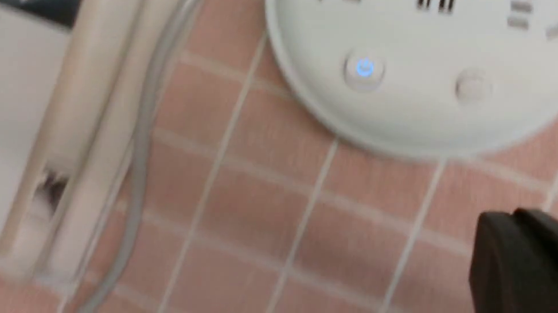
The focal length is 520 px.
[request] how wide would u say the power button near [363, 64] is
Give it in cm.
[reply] 1.5 cm or so.
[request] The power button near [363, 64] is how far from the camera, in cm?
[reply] About 20.2 cm from the camera.
